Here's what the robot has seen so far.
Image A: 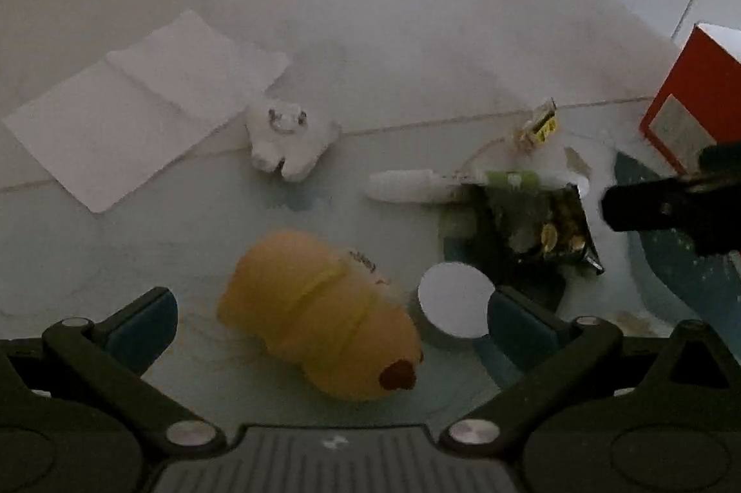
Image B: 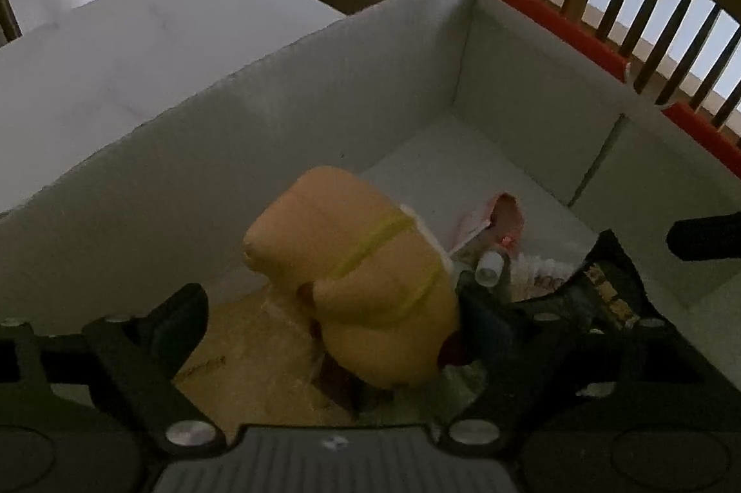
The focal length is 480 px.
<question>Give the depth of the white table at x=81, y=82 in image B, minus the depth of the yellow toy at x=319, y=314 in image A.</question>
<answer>0.180 meters</answer>
